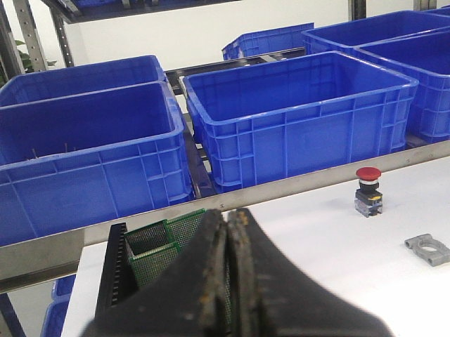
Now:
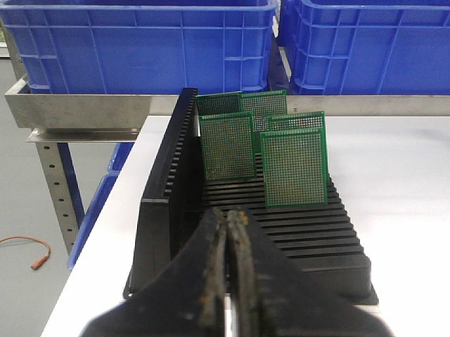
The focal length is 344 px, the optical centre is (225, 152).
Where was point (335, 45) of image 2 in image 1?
[239, 148]
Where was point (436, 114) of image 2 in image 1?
[339, 181]
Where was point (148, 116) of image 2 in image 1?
[84, 247]
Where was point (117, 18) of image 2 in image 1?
[37, 170]
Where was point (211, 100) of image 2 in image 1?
[140, 233]
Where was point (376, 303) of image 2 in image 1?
out of view
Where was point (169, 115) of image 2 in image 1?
[104, 242]
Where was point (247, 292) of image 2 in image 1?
on the gripper
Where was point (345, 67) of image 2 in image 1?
[253, 162]
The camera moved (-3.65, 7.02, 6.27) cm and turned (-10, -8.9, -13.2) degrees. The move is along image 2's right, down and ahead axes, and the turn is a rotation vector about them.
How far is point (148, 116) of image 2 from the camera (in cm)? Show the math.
In image 1: (84, 247)
Lens distortion: small
With the camera's turn undone = (84, 247) rotated by (10, 8.9, 13.2) degrees = (136, 156)
Parallax in y = 156 - 116 = 40 px
Pixels from centre = 156 - 152 = 4 px
Depth = (focal length * move down - pixels from centre * move ahead) / parallax = (344 * 7.02 - 4 * 6.27) / 40 = (2414.88 - 25.08) / 40 = 2389.8 / 40 = 59.7 cm
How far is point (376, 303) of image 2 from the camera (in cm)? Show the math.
In image 1: out of view, so can't triangulate
Estimated depth ≈ 28.0 cm
